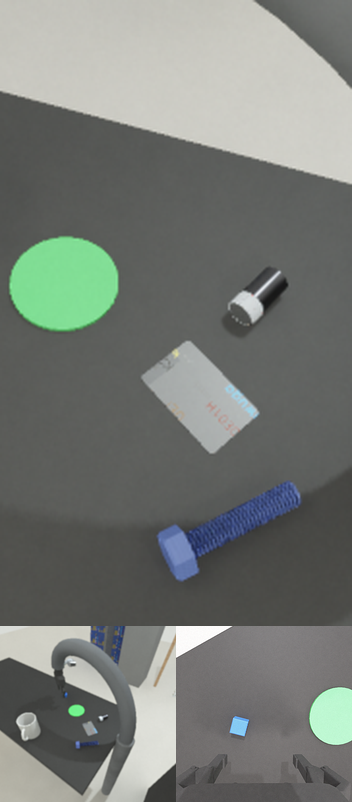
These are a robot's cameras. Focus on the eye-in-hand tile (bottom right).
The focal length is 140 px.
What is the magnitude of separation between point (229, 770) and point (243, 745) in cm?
4.9

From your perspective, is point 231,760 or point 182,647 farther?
point 182,647

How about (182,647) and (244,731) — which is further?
(182,647)

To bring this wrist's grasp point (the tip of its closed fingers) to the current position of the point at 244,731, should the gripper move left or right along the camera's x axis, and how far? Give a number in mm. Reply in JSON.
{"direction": "left", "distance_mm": 25}

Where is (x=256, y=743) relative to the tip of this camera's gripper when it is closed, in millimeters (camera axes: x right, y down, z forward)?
(-7, -7, 58)

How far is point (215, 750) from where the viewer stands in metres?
0.231

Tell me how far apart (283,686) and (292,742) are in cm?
9.3

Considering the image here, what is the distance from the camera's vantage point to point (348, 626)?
216 millimetres

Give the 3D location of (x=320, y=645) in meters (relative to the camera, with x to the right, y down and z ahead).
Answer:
(0.087, -0.106, 0.218)

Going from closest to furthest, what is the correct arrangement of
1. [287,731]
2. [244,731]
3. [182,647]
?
[244,731] → [287,731] → [182,647]

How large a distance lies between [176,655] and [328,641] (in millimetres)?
1080

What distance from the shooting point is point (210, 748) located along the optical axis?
23.1 centimetres

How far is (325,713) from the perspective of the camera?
0.227m

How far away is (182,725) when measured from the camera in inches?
8.83

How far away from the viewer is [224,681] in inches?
8.61

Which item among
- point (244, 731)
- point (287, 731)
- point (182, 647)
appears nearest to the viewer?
point (244, 731)

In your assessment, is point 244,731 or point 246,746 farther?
point 246,746

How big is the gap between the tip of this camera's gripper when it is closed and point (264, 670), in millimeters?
130

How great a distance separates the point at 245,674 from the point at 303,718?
0.116m

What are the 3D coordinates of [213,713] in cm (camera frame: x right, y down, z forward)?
(-8.0, 0.0, 22.4)

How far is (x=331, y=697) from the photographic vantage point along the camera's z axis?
22.4 cm

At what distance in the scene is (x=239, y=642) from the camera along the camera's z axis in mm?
213

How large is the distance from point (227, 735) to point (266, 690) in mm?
95

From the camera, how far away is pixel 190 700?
0.220m

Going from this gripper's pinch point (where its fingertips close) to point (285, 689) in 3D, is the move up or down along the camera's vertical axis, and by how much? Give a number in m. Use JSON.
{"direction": "up", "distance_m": 0.094}

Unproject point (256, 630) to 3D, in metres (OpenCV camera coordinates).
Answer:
(-0.011, -0.125, 0.212)

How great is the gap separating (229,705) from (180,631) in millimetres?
1054
